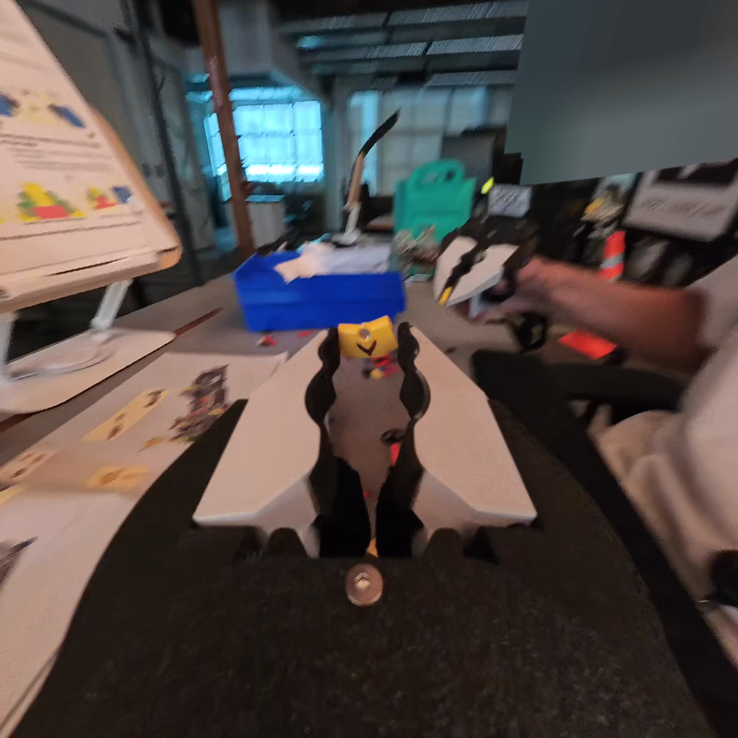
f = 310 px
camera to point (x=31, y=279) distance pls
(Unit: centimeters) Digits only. 32.0
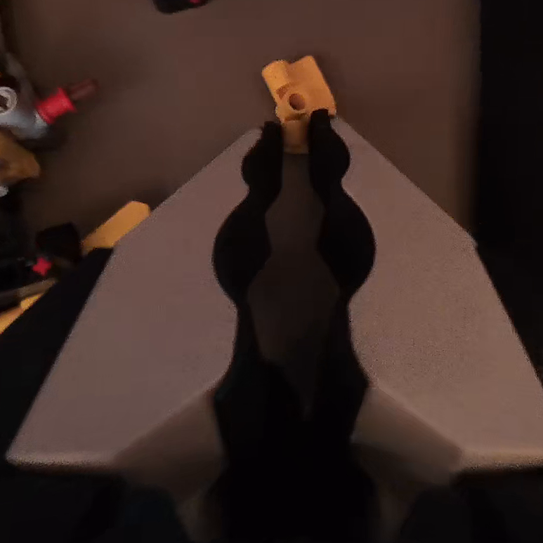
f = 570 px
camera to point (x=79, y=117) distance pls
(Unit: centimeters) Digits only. 15.8
